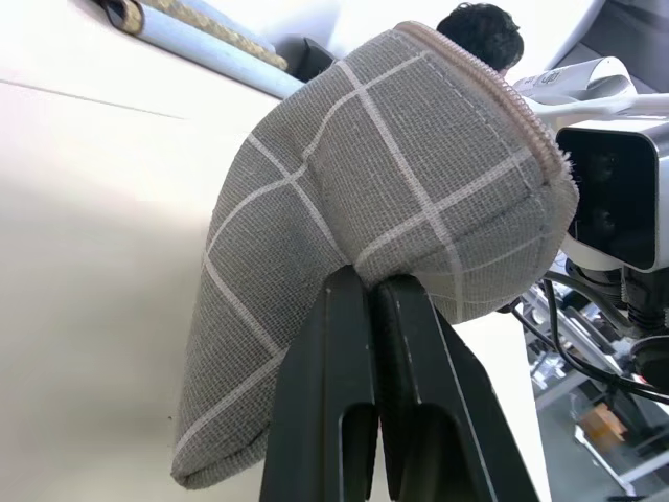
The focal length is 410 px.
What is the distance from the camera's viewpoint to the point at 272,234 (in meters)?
0.10

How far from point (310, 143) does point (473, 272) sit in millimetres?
52

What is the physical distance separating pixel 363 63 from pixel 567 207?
0.06 m

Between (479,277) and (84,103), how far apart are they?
0.33 metres

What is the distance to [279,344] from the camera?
92 mm

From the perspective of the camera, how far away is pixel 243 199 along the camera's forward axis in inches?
4.36

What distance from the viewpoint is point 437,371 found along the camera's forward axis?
6.2cm

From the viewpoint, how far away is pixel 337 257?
99mm

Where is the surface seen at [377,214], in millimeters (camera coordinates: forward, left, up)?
(89, -10, 8)

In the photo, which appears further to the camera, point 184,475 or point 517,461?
point 184,475

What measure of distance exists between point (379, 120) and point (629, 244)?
10.2cm

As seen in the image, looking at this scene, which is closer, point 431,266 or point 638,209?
point 431,266

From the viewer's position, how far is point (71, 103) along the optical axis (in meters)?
0.29

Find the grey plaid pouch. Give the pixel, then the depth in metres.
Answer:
(387, 209), 0.088 metres

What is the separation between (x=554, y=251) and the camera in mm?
101

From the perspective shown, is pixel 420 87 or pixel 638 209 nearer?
pixel 420 87

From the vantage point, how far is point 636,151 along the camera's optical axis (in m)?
0.13

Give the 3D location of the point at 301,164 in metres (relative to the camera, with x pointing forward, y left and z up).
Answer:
(0.109, 0.008, 0.023)
